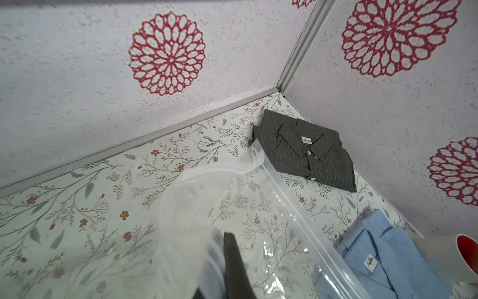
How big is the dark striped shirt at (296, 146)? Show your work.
Actual size ≈ 30.7 cm
Edge pixels: (252, 134), (352, 163)
Size in the image = sqrt((352 - 252)^2 + (163 - 134)^2) = 104 px
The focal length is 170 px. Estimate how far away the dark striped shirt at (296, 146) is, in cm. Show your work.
Depth = focal length * actual size / size in the image = 170 * 30.7 / 104 = 50.2 cm
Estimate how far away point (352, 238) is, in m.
0.392
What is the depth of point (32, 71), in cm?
23.2
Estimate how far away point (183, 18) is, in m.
0.302
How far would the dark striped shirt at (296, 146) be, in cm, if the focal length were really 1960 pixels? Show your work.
Depth = focal length * actual size / size in the image = 1960 * 30.7 / 104 = 578.6 cm
